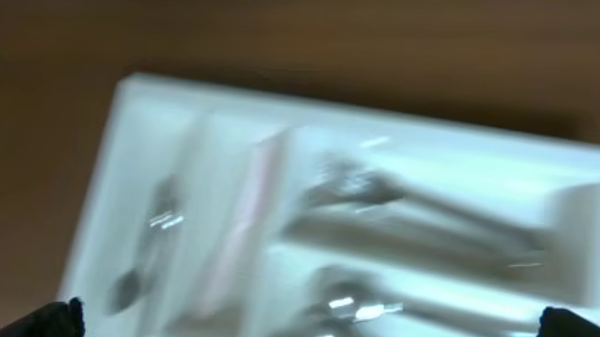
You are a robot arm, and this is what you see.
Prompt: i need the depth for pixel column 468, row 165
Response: about 15 in

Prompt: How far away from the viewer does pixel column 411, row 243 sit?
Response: about 15 in

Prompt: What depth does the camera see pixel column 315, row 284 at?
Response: about 16 in

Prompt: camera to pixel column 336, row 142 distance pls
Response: about 16 in

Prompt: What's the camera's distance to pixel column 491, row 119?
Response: about 16 in

